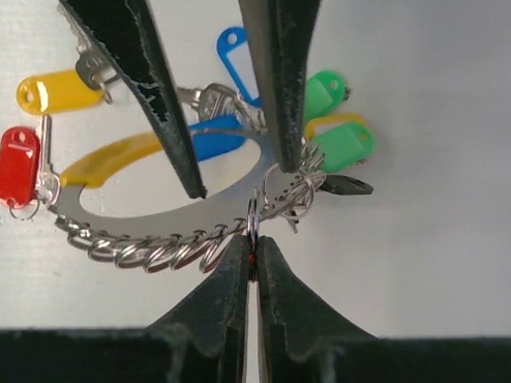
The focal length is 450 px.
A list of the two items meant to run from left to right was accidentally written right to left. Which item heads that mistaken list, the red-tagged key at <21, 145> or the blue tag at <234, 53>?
The blue tag.

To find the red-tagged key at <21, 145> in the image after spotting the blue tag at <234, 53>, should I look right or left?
Left.

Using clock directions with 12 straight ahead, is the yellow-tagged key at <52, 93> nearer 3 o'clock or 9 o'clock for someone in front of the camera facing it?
3 o'clock.

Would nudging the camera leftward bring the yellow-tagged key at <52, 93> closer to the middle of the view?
Yes.

